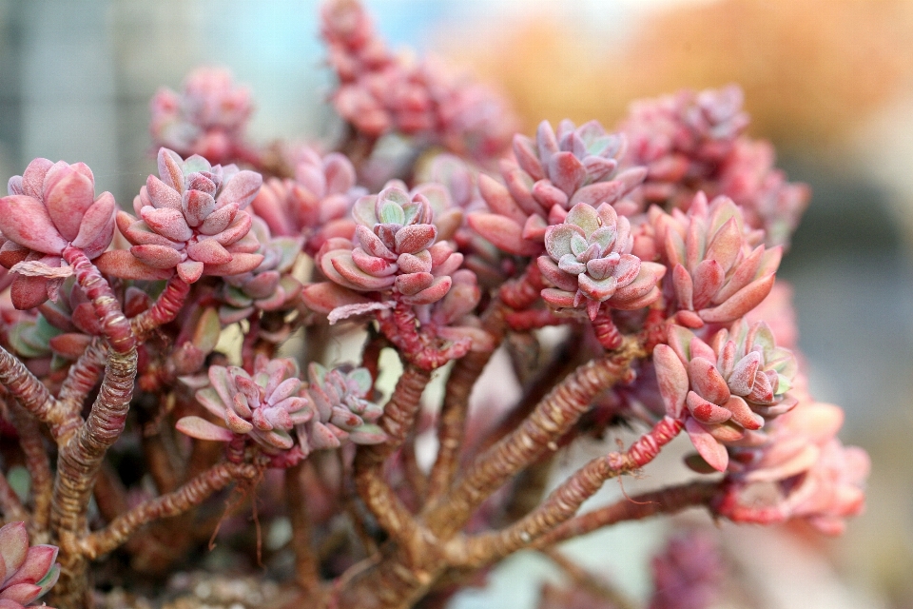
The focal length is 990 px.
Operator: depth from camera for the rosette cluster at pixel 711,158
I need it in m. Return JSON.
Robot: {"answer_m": 0.229}
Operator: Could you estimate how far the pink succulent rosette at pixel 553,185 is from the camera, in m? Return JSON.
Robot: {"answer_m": 0.169}
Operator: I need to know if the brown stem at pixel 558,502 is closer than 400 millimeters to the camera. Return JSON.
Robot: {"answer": true}
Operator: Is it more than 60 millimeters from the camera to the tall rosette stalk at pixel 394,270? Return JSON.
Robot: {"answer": true}
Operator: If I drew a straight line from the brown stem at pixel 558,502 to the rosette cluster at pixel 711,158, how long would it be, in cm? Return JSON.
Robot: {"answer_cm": 9.7}
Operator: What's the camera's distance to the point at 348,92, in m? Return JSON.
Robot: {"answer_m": 0.249}
